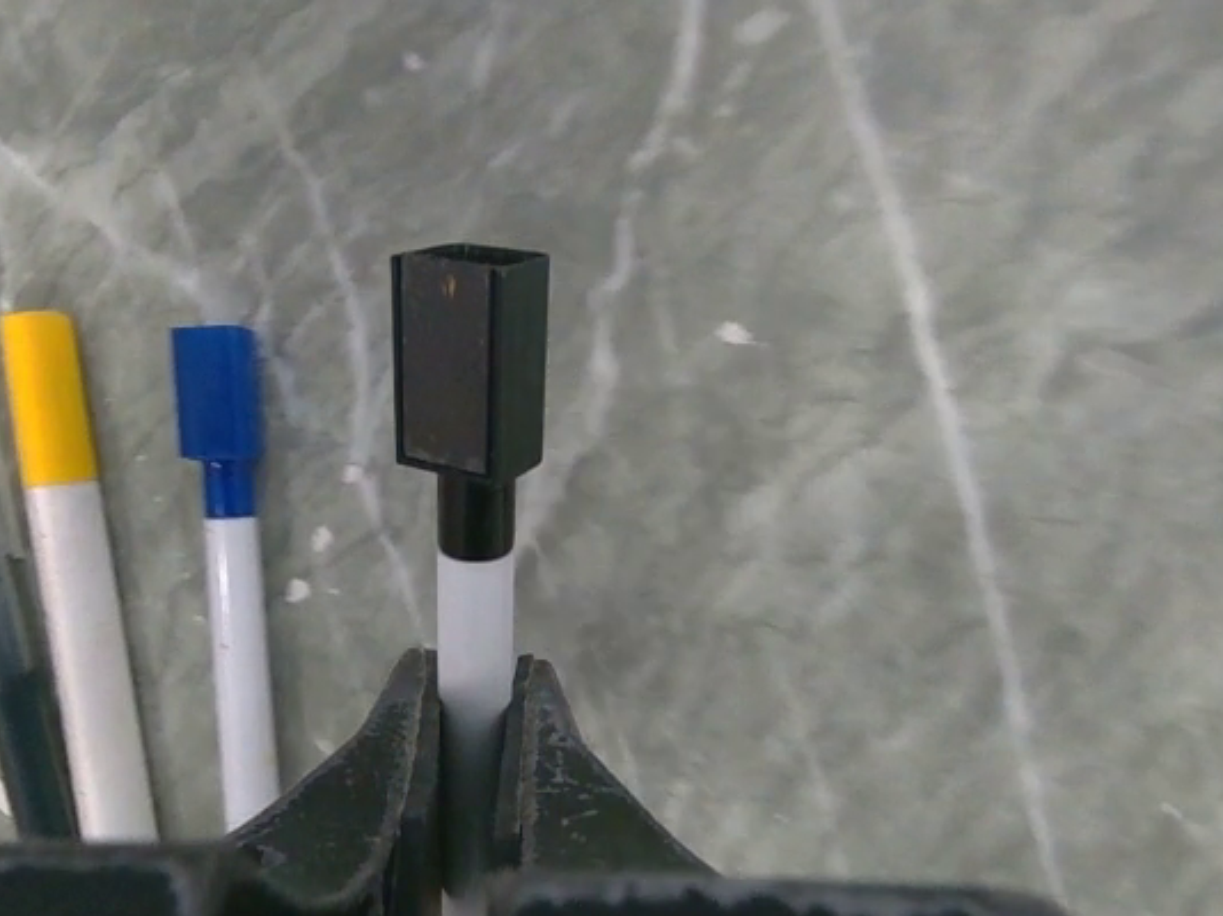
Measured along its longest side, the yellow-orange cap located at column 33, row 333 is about 1.2 inches.
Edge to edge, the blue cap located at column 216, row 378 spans 0.5 inches.
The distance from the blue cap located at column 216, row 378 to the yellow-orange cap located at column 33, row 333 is 1.3 inches.
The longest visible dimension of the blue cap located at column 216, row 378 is 1.3 inches.
